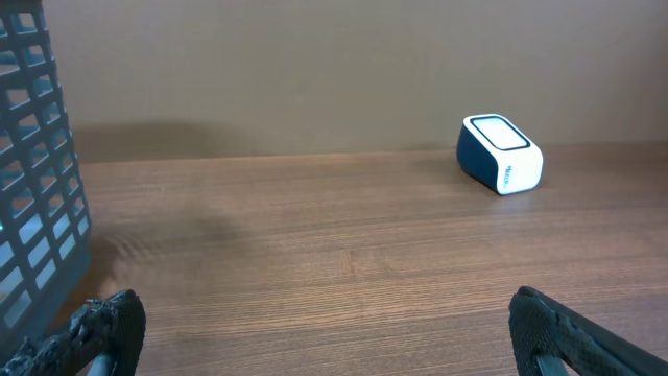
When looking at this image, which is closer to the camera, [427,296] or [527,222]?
[427,296]

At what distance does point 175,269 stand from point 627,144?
2.818ft

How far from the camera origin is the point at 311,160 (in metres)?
0.595

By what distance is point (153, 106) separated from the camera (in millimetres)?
567

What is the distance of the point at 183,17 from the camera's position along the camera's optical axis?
50.6 cm

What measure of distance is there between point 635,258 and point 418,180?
0.277m

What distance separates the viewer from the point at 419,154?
626 millimetres

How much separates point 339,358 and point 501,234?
26.1 cm

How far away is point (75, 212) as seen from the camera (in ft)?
1.092

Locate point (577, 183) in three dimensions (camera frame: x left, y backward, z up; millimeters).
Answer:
(-387, -535, 9)

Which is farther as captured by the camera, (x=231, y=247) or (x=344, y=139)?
(x=344, y=139)

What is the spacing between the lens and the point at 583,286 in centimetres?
33.9

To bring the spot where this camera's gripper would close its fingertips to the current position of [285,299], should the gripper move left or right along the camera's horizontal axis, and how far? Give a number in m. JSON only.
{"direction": "left", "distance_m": 0.046}

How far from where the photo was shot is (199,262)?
0.361 metres

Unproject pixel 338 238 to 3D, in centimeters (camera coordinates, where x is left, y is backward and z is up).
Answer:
(-0.4, -40.1, -5.9)

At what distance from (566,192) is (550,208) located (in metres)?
0.067

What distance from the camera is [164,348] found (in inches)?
10.71

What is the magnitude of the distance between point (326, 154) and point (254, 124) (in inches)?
5.45

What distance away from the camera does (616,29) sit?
0.596m

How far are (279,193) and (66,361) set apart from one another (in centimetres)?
43.3

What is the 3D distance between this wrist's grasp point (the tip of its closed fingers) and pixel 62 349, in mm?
60

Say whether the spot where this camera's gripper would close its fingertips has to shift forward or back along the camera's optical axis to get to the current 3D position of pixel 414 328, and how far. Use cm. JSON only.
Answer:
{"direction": "forward", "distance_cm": 19.8}

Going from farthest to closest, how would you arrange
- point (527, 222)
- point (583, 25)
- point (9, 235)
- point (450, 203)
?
1. point (583, 25)
2. point (450, 203)
3. point (527, 222)
4. point (9, 235)

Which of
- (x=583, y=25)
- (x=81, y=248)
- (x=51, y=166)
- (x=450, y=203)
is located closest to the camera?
(x=51, y=166)

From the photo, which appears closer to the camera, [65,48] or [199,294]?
[199,294]

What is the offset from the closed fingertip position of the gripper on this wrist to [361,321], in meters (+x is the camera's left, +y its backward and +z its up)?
(-0.024, -0.204, -0.083)

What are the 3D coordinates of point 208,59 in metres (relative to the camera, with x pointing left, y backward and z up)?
(0.204, -0.541, 0.208)
